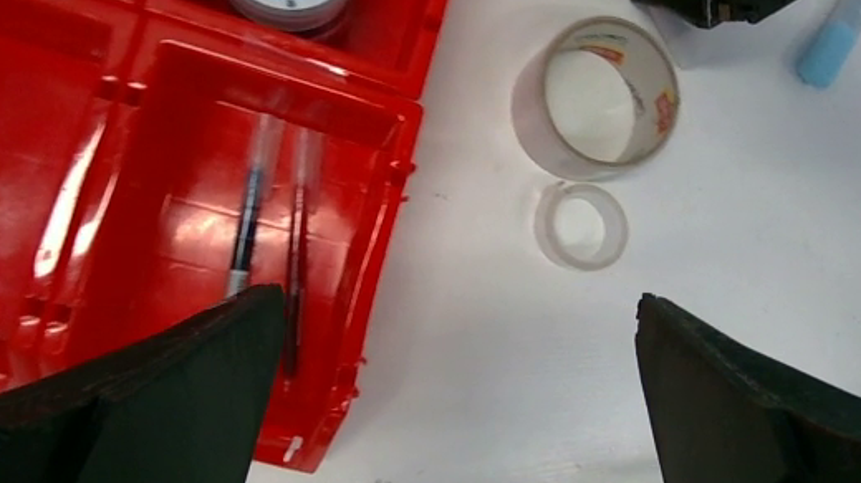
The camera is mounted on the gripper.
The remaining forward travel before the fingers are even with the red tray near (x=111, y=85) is 0.124 m.
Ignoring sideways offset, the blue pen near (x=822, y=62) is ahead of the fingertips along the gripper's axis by 0.275 m.
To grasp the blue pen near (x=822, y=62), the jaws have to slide right.
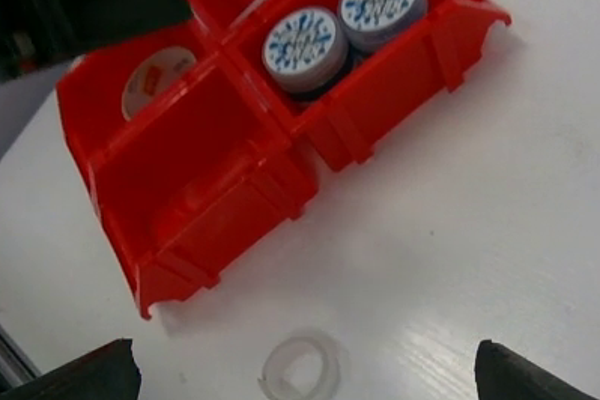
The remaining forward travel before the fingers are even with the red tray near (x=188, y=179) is 0.318 m.
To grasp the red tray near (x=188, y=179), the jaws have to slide left.
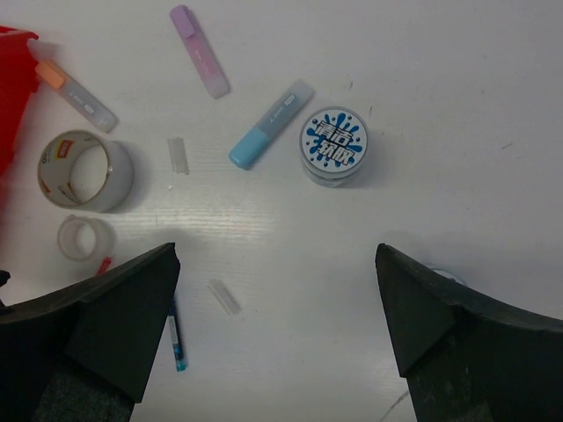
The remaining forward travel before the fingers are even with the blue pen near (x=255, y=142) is 0.212 m.
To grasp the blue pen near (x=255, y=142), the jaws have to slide left.
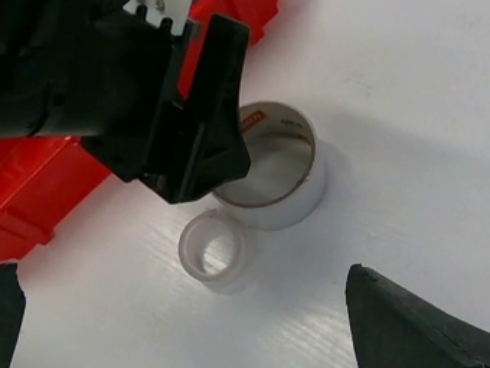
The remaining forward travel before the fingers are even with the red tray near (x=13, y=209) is 0.194 m.
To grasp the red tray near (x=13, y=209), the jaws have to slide left.
